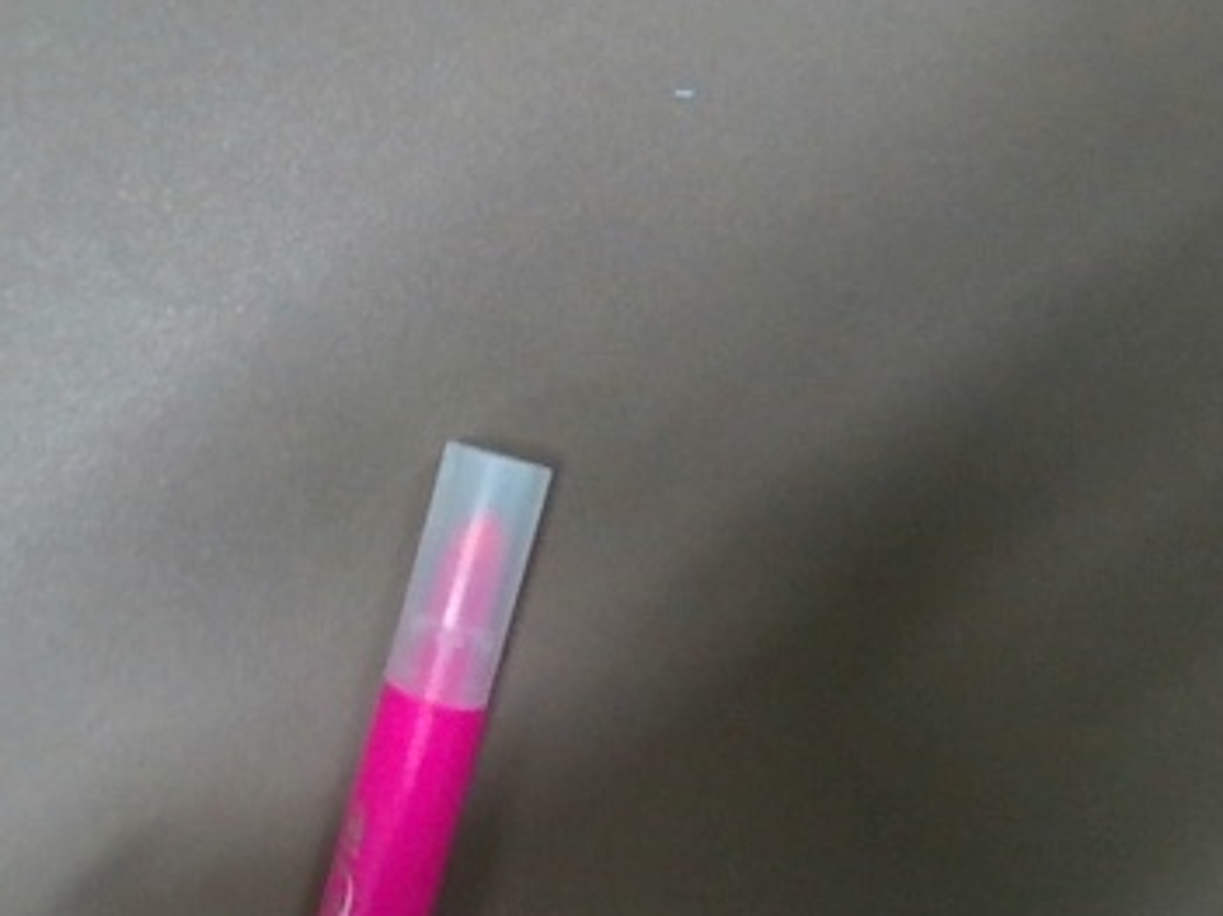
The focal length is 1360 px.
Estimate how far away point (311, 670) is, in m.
0.194
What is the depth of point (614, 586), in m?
0.195
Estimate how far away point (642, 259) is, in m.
0.192
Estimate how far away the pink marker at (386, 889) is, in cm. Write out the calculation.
Actual size: about 1.6 cm
Opposite edges: (329, 873), (436, 903)
Apparent size = sqrt((436 - 329)^2 + (903 - 873)^2) = 111 px
Depth = focal length * actual size / apparent size = 1360 * 1.6 / 111 = 19.6 cm
